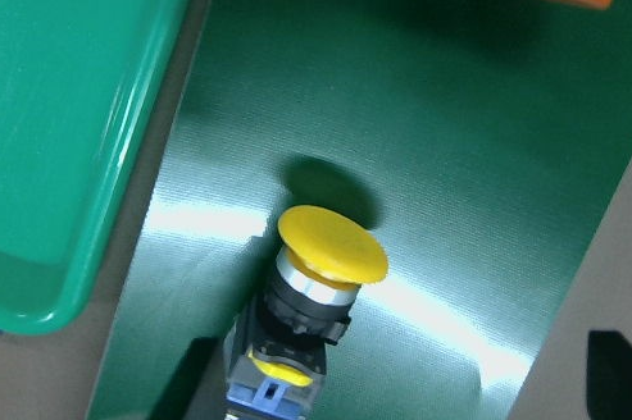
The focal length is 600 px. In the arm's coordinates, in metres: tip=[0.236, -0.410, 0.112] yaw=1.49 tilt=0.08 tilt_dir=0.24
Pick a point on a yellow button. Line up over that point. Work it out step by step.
Yellow button: at (331, 242)
Spot straight below the gripper: (387, 269)
Gap right in the picture ≈ -0.019 m
Gap up in the picture ≈ 0.019 m
Picture right, in the arm's axes = (cos(yaw), sin(yaw)) = (cos(1.49), sin(1.49)) = (0.081, 0.997)
Picture up, in the arm's axes = (-sin(yaw), cos(yaw)) = (-0.997, 0.081)
Move = gap right × picture right + gap up × picture up = -0.019 × (0.081, 0.997) + 0.019 × (-0.997, 0.081) = (-0.020, -0.017) m
New position = tip + move = (0.236, -0.410) + (-0.020, -0.017) = (0.216, -0.427) m
Distance to move = √((-0.020)² + (-0.017)²) = 0.026 m
Lined up to begin with (within 0.02 m)? 0.026 ≥ 0.02, so no
